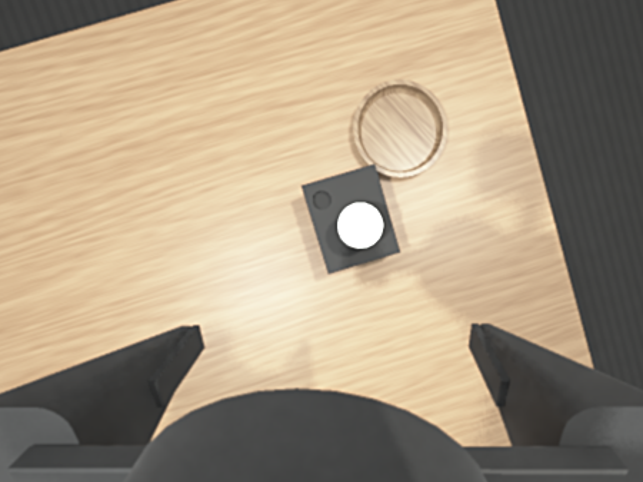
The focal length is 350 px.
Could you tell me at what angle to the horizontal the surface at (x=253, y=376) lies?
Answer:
approximately 0°
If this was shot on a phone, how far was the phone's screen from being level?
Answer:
approximately 3°
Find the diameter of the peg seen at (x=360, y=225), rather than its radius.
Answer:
approximately 1.4 inches
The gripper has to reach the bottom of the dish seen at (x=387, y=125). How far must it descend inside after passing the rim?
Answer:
approximately 0.4 inches
